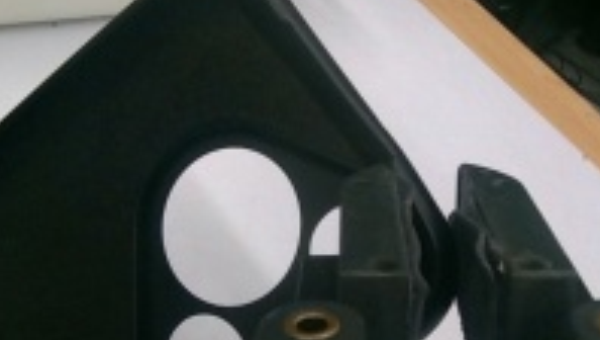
How far would I have to move to get from the point at column 389, row 122 to the point at column 319, row 195 in a straight line?
[A] 0.26 meters
[B] 0.12 meters
Answer: A
How far would I have to move to get from the point at column 389, row 229 to the point at column 577, row 253 in a straight line?
[A] 0.28 meters
[B] 0.13 meters
Answer: A
How far would I have to move to get from the point at column 474, row 16 to the point at column 577, row 308 in a straight line?
[A] 0.27 meters
[B] 0.47 meters
Answer: B
Depth of the point at column 474, row 16 from the viewer?
[A] 0.51 meters
[B] 0.31 meters
Answer: A
What's the depth to the point at column 577, row 308?
[A] 0.07 meters
[B] 0.11 meters
Answer: A
Which would the camera see as farther away: the point at column 389, row 122 or the point at column 389, row 229?
[A] the point at column 389, row 229
[B] the point at column 389, row 122
Answer: B
Measured from the camera, is the point at column 577, row 253 farther than the point at column 240, row 107?
[A] Yes
[B] No
Answer: A
